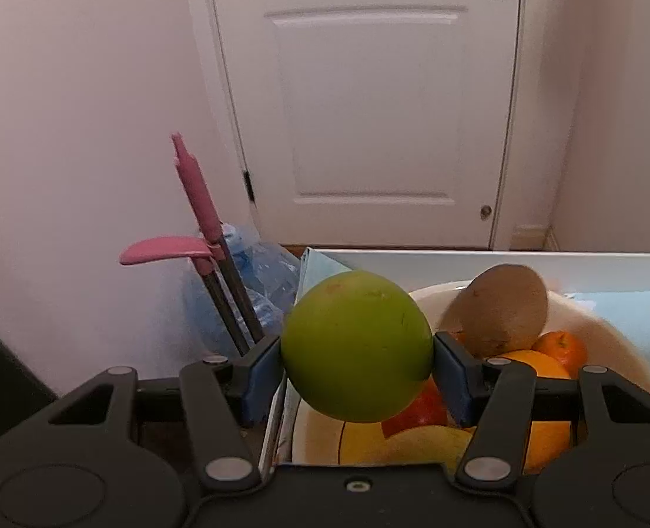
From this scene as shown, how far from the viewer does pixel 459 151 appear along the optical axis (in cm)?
115.3

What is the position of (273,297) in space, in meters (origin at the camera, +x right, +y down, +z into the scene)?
(-0.097, 0.063, 0.822)

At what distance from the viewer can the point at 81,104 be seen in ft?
2.093

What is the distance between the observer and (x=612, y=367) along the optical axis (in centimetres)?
21.2

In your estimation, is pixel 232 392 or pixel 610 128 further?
pixel 610 128

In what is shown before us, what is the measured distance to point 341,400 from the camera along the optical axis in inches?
5.18

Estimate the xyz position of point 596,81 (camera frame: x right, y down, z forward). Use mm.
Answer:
(655, -440, 847)

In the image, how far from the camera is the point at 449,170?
120.2 cm

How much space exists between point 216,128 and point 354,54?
17.65 inches

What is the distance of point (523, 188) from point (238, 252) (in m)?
0.873

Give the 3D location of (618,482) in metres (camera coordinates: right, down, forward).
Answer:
(0.044, 0.034, 0.050)

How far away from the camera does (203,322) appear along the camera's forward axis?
2.898ft

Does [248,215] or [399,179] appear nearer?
[399,179]

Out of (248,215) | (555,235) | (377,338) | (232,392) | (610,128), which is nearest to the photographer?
(232,392)

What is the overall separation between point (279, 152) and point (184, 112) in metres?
0.324

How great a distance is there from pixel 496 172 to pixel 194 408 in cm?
124.9

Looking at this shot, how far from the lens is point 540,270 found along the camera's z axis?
0.272m

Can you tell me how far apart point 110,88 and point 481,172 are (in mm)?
987

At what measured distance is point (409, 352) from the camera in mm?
131

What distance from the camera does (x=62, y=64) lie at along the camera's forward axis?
56.8 centimetres

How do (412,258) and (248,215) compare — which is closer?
(412,258)

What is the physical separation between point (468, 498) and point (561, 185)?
1.340 m

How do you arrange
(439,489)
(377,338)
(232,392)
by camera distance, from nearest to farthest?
(439,489), (232,392), (377,338)
